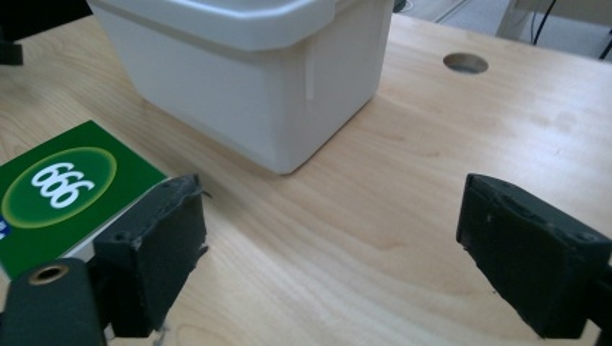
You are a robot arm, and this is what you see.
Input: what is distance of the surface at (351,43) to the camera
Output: 227 mm
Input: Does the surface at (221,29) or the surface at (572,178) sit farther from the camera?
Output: the surface at (572,178)
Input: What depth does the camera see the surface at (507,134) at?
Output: 278 mm
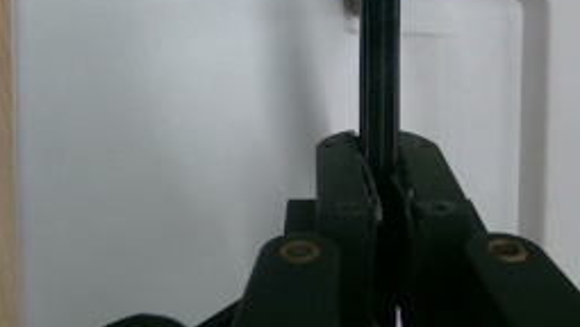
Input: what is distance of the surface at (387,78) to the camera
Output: 90 mm
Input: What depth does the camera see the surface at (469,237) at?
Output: 74 mm
